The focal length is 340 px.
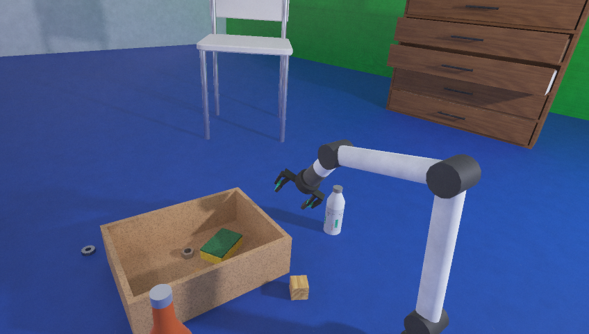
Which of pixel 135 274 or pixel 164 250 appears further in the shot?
pixel 164 250

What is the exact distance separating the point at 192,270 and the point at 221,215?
214mm

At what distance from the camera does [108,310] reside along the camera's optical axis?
80.5 cm

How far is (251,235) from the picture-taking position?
107.7 cm

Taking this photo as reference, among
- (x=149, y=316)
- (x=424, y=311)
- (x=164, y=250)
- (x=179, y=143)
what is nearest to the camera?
(x=424, y=311)

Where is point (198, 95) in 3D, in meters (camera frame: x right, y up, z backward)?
(-0.678, 0.502, -2.422)

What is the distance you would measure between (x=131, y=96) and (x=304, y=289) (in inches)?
78.26

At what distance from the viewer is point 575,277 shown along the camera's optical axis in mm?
1010

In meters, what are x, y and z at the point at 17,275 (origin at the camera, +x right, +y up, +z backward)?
(-0.710, -0.277, -0.881)

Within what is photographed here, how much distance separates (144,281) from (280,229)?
14.72 inches

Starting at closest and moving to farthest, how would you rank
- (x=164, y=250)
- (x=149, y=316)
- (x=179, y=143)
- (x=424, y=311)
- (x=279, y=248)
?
(x=424, y=311) < (x=149, y=316) < (x=279, y=248) < (x=164, y=250) < (x=179, y=143)

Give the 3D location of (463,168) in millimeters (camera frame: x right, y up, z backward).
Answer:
(274, -3, -558)

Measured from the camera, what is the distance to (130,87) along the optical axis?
249.8 centimetres

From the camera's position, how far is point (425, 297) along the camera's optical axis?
2.192 feet

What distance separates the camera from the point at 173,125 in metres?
1.880

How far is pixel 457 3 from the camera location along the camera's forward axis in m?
1.931

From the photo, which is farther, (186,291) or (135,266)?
(135,266)

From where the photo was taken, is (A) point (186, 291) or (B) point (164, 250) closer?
(A) point (186, 291)

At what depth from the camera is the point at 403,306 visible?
2.865 ft

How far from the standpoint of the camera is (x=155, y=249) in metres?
0.995

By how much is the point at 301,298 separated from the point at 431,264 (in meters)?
0.362

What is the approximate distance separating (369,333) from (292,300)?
20.1 centimetres

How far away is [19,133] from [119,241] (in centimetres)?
118.1
